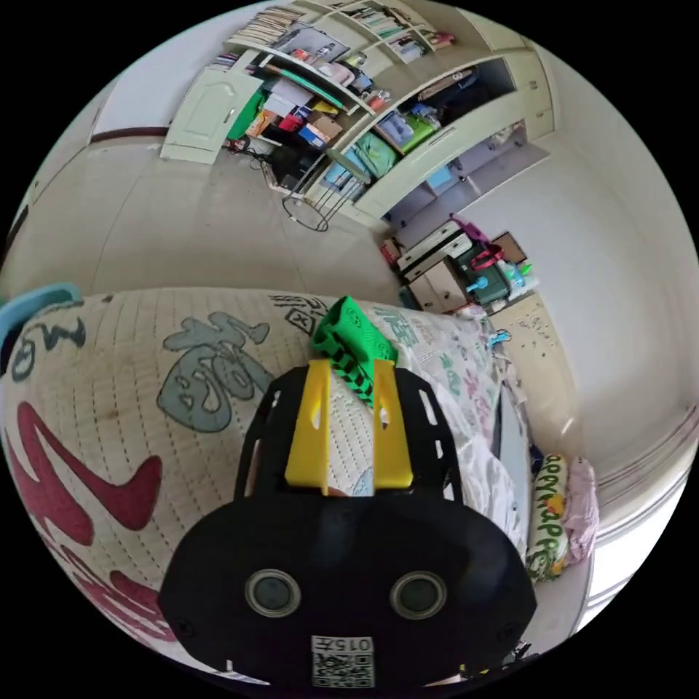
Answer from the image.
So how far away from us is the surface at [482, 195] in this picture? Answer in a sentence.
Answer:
The distance between the camera and the surface at [482, 195] comes out to 1.80 m.
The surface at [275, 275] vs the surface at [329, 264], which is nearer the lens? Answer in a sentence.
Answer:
Of the surface at [275, 275] and the surface at [329, 264], nearest the camera position is the surface at [275, 275].
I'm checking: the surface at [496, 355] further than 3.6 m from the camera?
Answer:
No
